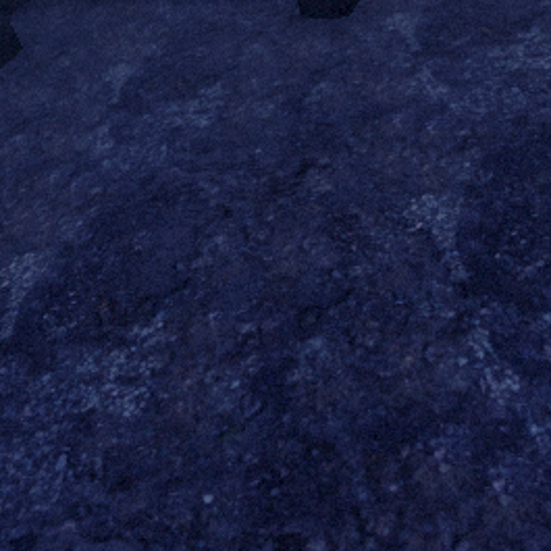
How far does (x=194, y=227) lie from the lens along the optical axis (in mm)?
5487

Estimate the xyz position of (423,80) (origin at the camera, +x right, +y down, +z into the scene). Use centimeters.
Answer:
(144, -190, 626)

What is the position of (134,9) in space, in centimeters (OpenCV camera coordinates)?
(-193, -373, 936)

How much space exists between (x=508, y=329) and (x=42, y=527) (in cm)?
292

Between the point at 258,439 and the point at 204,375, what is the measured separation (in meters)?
0.65

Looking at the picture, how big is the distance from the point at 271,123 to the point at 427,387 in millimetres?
3400

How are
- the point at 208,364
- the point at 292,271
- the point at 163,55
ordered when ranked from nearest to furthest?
the point at 208,364 → the point at 292,271 → the point at 163,55

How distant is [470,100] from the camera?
582 cm

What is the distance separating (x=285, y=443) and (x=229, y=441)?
1.12ft

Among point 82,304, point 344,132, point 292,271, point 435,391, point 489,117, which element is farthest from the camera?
point 344,132

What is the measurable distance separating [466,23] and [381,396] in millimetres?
4718

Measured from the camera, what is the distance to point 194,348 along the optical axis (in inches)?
179

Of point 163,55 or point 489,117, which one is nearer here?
point 489,117

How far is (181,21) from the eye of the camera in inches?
341

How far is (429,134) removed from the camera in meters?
5.62

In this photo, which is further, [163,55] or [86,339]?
[163,55]

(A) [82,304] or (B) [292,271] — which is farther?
(A) [82,304]

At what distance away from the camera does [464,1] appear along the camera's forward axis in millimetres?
7238

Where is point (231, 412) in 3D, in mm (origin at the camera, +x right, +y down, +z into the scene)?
(-245, 822, 4094)

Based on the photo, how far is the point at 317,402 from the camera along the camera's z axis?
3.98 metres

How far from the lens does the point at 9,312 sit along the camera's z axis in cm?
530

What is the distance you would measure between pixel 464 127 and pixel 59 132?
4258 millimetres

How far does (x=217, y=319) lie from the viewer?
4.69 metres
